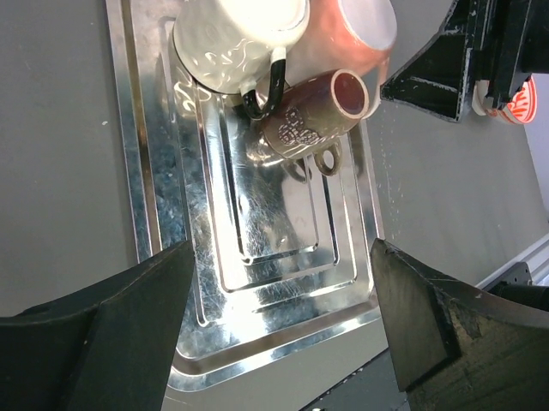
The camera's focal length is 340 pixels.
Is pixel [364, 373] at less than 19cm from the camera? Nope
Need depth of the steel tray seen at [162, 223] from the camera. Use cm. 26.4cm
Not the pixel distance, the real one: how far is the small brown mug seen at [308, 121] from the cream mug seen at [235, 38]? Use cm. 8.5cm
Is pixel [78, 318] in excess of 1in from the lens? Yep
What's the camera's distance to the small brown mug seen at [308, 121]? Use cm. 27.7cm
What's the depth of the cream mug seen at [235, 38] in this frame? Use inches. 9.1in
